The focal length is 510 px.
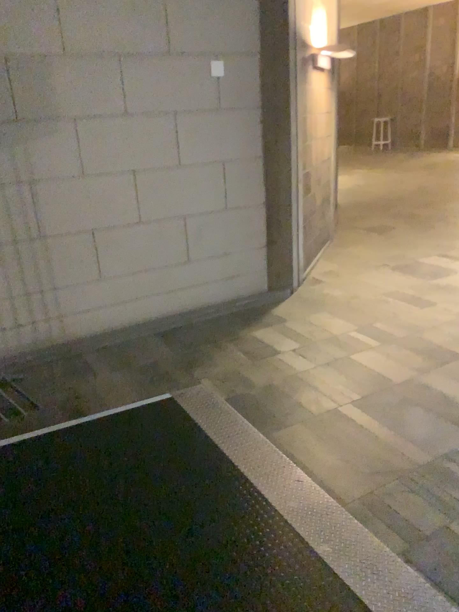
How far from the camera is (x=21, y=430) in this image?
2824 millimetres

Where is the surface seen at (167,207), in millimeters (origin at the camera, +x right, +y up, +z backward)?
(-495, 740, -4109)

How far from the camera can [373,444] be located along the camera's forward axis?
2.55 m

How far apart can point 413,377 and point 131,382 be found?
5.85 ft

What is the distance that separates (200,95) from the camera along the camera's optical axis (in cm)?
400

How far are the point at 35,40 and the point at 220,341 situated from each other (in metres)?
2.40

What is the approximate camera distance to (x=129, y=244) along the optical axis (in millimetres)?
4031

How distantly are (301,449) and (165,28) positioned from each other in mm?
3103

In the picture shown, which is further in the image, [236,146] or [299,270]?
[299,270]

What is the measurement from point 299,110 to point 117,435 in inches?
126

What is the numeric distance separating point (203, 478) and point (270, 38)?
3.44m

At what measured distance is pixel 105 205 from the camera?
12.6 feet

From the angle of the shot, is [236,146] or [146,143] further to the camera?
[236,146]

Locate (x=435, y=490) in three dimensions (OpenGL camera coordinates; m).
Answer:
(0.90, -0.83, -2.21)

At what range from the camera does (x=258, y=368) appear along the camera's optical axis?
11.1 feet

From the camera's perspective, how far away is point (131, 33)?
361 cm

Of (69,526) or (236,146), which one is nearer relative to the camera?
(69,526)

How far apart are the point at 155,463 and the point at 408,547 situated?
1170mm

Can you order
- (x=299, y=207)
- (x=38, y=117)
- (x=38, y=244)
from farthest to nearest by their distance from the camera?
(x=299, y=207), (x=38, y=244), (x=38, y=117)

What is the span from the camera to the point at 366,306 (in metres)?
4.31

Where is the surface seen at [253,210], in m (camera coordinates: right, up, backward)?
(0.22, 0.79, -4.52)

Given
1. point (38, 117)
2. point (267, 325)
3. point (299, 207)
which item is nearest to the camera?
point (38, 117)

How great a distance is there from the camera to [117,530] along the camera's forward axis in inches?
80.5
